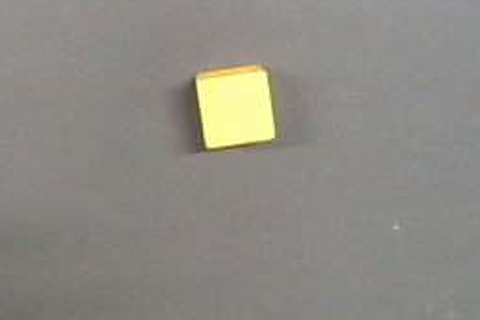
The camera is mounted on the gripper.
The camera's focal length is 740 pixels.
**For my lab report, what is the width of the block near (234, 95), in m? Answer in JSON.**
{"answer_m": 0.051}

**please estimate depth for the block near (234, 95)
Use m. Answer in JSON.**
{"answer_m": 0.521}

